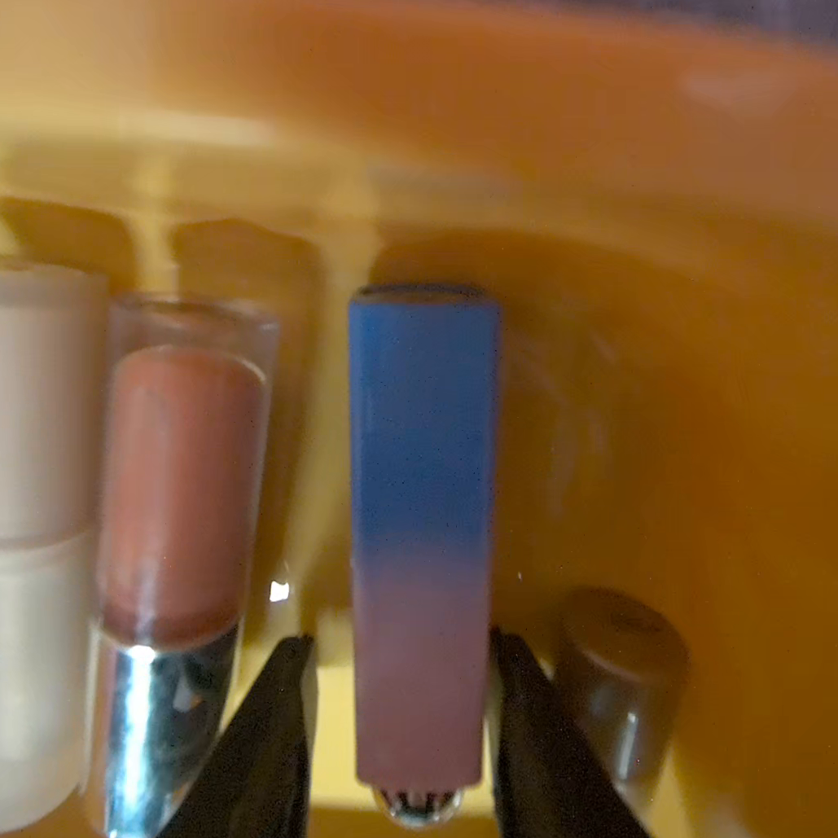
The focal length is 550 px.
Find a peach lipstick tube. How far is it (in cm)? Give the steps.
Location: (190, 351)
Edges: (97, 567), (248, 577)
Size in the image = sqrt((248 - 97)^2 + (577 - 567)^2) = 151 px
True size ≈ 2.1 cm
Depth = focal length * true size / size in the image = 550 * 2.1 / 151 = 7.6 cm
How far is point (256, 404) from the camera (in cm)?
7.6
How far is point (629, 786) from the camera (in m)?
0.08
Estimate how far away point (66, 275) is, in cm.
7.1
